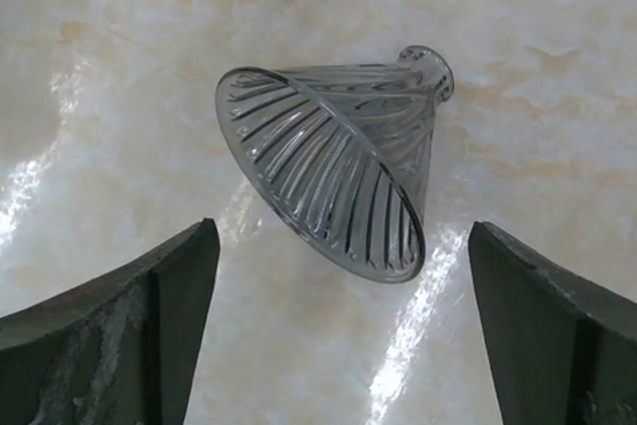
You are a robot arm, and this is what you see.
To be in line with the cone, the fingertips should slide 0.3 inches left.
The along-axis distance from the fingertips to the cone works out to 3.5 inches.
